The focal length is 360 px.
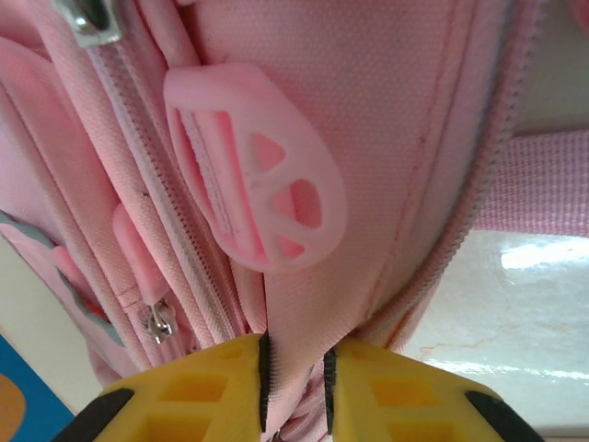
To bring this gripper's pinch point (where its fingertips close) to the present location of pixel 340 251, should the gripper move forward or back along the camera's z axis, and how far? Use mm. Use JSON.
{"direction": "back", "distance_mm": 20}

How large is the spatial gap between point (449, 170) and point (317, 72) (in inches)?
1.22

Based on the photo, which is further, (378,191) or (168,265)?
(168,265)

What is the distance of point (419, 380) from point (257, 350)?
0.110 feet

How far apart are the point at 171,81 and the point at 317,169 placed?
3.3cm

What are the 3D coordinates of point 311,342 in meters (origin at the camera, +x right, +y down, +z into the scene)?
(0.004, 0.027, 0.081)

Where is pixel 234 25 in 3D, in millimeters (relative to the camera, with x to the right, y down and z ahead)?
(-10, -35, 63)

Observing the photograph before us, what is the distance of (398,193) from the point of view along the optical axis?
0.070m

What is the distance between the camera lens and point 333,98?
0.063 meters

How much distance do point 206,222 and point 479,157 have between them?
6.0 cm

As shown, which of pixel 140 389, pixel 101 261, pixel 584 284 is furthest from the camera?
pixel 101 261

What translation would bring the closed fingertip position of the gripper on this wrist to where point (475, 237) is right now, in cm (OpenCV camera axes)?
(5.0, -2.9, 0.7)

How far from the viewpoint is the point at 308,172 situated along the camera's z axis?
2.64 inches

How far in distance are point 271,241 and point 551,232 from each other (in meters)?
0.068

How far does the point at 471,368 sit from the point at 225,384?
0.335 feet

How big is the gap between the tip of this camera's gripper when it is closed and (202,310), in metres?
0.028

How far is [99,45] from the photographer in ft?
0.218

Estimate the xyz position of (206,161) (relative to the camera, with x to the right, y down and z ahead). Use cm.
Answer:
(-1.7, -1.2, 7.2)

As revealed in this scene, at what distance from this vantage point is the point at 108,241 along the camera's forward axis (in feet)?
0.375

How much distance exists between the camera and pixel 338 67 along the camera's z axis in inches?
2.41

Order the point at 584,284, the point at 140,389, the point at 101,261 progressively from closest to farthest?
the point at 140,389, the point at 584,284, the point at 101,261

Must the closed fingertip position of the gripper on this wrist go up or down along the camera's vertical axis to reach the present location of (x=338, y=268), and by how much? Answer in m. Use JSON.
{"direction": "up", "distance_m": 0.024}

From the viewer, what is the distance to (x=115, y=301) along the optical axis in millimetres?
123

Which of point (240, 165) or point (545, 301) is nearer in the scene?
point (240, 165)

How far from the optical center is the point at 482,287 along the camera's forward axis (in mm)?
108

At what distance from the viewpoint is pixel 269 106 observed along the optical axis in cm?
6.4
